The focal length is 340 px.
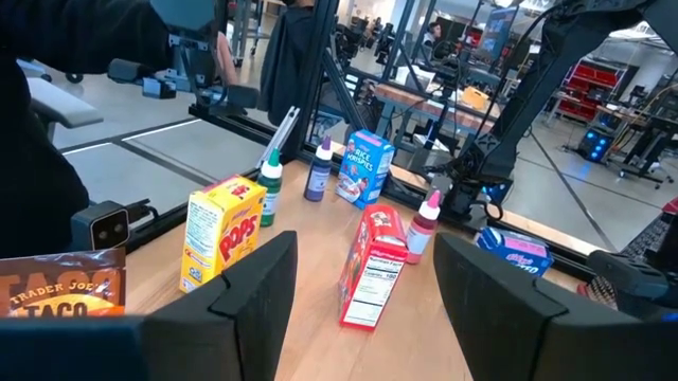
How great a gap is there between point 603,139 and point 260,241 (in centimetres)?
566.0

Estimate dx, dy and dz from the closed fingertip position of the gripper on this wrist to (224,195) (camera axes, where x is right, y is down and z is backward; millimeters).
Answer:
(-118, -12, -218)

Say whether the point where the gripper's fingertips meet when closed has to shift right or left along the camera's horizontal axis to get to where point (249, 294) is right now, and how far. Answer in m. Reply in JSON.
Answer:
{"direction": "left", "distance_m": 0.027}

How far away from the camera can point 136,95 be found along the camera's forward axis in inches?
120.34

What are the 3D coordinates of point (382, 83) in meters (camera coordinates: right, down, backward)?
(0.266, -0.610, -1.998)

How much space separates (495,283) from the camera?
73 millimetres

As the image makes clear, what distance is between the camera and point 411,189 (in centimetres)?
72.6

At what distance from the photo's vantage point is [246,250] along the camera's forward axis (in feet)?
1.253

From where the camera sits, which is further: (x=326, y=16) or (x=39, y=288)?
(x=326, y=16)

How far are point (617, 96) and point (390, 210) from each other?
223.63 inches

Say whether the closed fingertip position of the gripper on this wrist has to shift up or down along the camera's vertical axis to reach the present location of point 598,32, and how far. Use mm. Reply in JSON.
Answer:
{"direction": "up", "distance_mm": 232}

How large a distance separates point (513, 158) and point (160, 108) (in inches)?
120.70

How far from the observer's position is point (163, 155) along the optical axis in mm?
2259

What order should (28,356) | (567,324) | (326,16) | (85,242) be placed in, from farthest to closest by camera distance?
1. (326,16)
2. (85,242)
3. (567,324)
4. (28,356)

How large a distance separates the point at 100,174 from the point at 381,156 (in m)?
1.909

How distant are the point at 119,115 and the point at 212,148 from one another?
0.799 meters

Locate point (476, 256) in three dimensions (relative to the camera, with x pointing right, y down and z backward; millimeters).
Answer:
(34, 17, -85)

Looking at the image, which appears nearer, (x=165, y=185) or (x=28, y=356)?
(x=28, y=356)

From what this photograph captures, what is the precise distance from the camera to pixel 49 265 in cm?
22.0

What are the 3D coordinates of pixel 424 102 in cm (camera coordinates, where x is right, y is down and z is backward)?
(46.5, -45.9, -183.6)

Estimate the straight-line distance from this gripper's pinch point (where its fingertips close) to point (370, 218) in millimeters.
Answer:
262

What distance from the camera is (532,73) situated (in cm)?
53.2

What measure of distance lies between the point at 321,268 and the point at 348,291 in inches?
3.43

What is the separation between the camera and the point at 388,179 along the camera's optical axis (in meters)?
0.703

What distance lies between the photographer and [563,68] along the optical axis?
1.651 ft

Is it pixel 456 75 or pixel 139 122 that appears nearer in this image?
pixel 456 75

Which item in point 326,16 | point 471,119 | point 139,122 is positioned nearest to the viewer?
point 326,16
